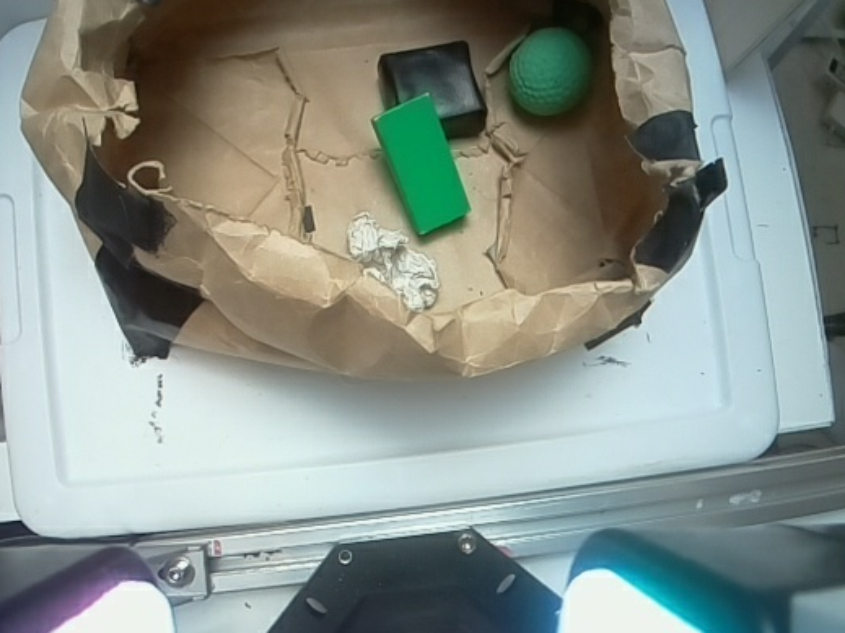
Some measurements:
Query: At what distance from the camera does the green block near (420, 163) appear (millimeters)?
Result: about 261 mm
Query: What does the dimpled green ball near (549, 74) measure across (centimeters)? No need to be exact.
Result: about 4 cm
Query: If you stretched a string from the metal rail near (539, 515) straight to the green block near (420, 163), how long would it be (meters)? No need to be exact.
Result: about 0.19 m
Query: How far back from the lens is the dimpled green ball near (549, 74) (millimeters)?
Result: about 253 mm
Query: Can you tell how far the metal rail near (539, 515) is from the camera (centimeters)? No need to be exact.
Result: about 28 cm
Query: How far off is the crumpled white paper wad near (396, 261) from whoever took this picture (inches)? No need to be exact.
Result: about 10 in
